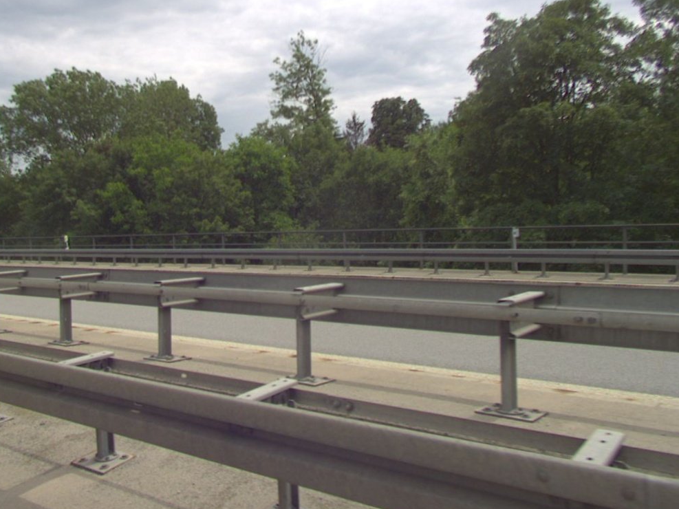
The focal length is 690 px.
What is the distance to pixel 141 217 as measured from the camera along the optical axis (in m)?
42.0

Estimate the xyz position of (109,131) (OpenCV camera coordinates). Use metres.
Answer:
(-20.75, -10.83, 59.59)

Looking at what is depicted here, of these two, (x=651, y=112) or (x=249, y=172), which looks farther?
(x=249, y=172)

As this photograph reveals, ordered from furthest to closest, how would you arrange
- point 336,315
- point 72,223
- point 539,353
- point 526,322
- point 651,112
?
point 72,223
point 651,112
point 539,353
point 336,315
point 526,322

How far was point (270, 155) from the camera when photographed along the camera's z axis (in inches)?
1828

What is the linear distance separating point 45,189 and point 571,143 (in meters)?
37.2

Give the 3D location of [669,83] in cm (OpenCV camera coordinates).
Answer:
(1278, -659, 2944)

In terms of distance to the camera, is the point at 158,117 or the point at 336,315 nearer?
the point at 336,315

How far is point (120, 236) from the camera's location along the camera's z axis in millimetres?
45251

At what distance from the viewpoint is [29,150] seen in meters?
59.4

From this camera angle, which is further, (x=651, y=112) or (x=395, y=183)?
(x=395, y=183)

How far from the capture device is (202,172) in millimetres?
42863

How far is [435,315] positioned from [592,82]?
30.3m

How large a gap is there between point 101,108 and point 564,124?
46345 mm

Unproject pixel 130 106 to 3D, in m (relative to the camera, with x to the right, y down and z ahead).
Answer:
(-19.02, -13.07, 60.16)

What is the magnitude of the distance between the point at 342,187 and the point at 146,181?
1398 centimetres

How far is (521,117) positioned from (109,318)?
2411 cm

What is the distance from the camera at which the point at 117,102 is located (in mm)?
60839

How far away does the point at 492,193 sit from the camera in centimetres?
3175

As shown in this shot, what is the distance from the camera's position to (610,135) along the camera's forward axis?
2559 cm

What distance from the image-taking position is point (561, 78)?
26.3m

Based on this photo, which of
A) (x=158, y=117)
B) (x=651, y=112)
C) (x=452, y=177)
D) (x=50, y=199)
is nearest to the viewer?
(x=651, y=112)

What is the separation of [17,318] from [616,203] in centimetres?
2305
